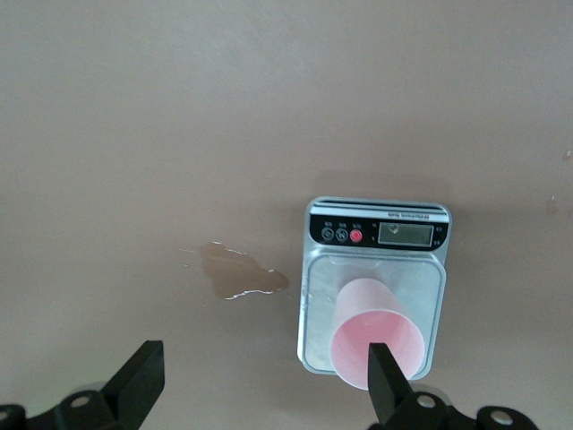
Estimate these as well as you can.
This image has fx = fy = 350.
Which direction and how far sideways to align the fingertips with the pink cup seen at [380, 309]?
(A) right 3.4 inches
(B) left 3.4 inches

A

Am I supposed to move up or down in my camera frame to point at the red button seen at [354, 235]?
(A) up
(B) down

A

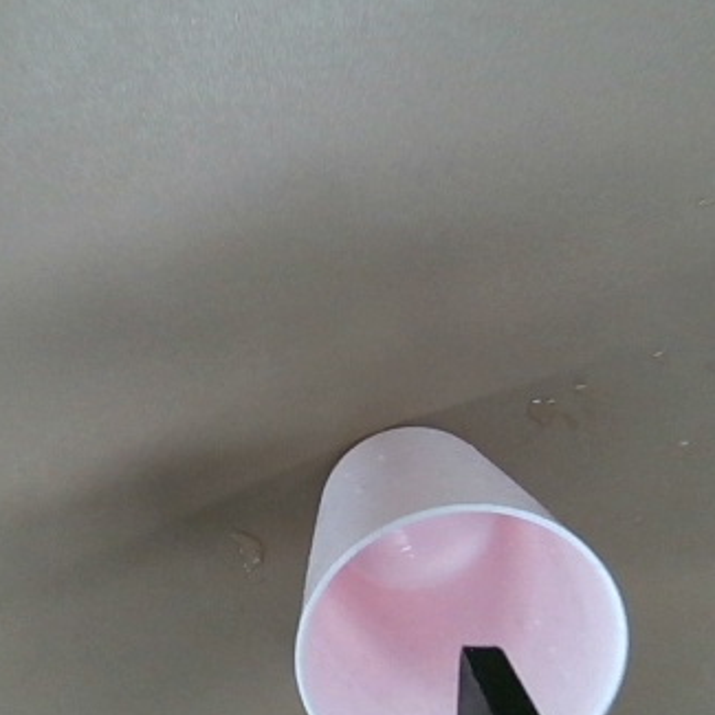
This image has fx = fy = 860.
Which direction and how far sideways to align the fingertips with the pink cup seen at [438, 559]?
(A) right 2.6 inches
(B) left 2.6 inches

A

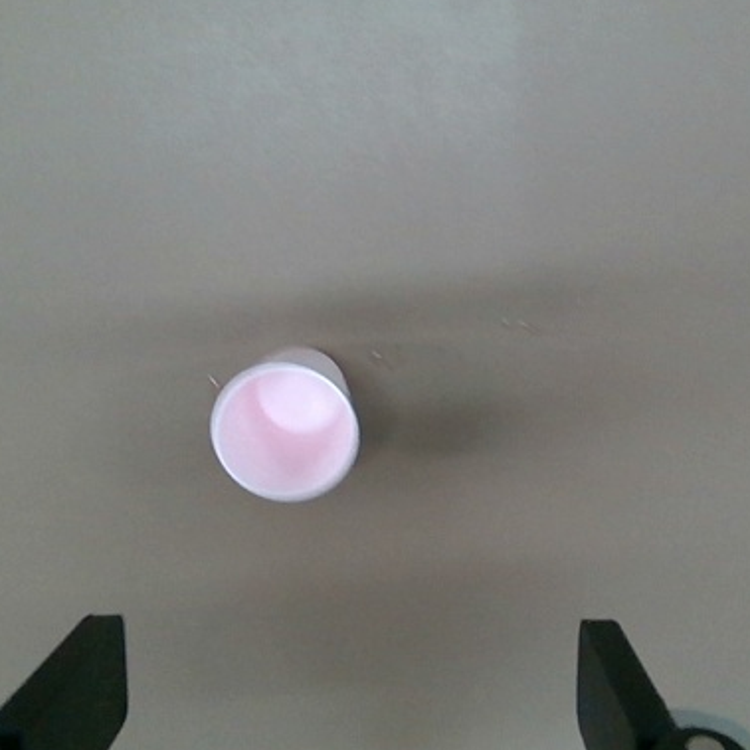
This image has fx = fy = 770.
Which direction and how far sideways to align the fingertips with the pink cup seen at [285, 422]?
(A) left 2.6 inches
(B) right 2.6 inches

A

